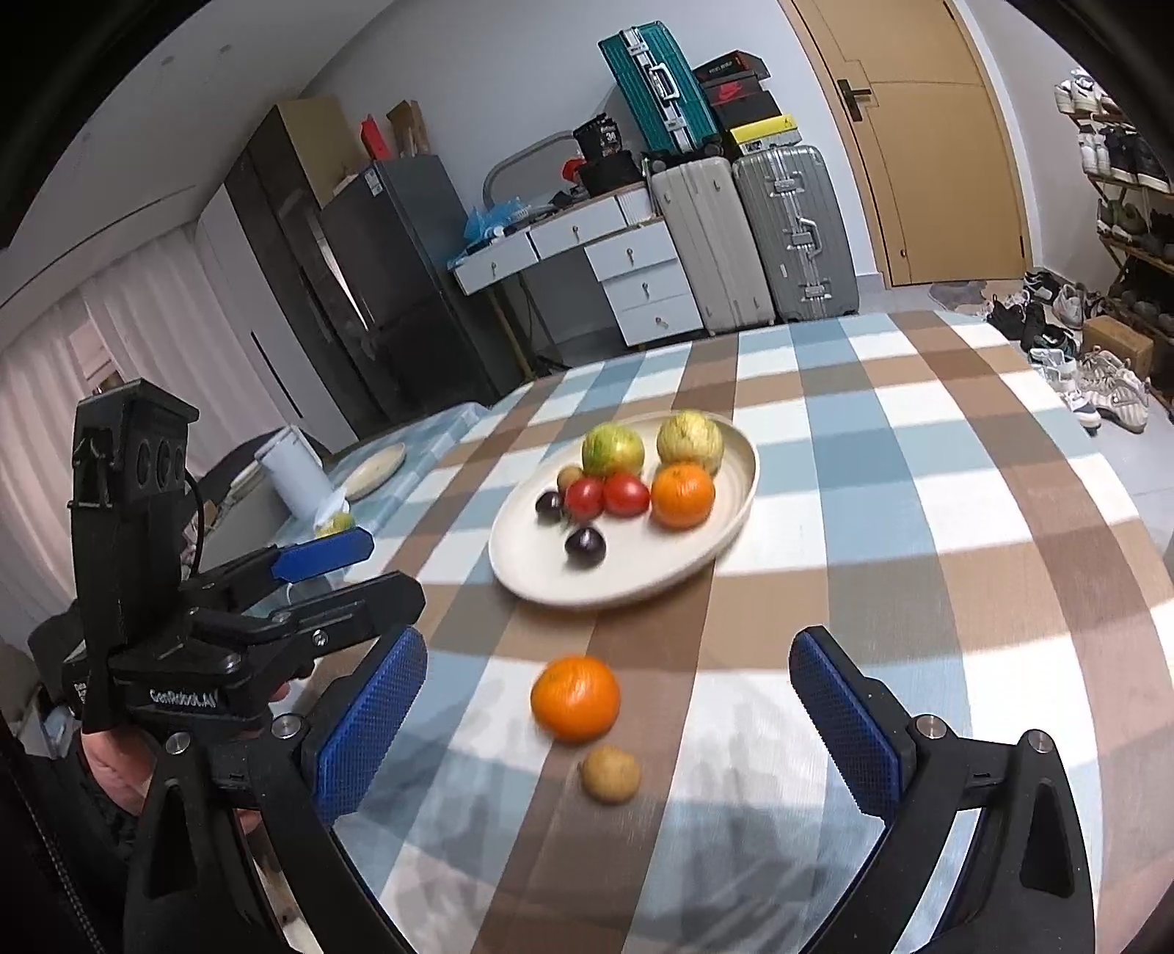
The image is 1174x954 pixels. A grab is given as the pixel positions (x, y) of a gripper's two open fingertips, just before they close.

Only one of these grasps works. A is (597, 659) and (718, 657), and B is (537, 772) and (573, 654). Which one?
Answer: B

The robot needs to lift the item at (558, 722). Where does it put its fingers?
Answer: [[539, 753], [634, 669]]

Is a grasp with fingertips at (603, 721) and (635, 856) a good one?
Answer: No

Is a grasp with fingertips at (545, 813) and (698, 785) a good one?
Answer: No

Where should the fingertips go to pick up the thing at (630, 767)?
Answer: [[564, 785], [674, 775]]

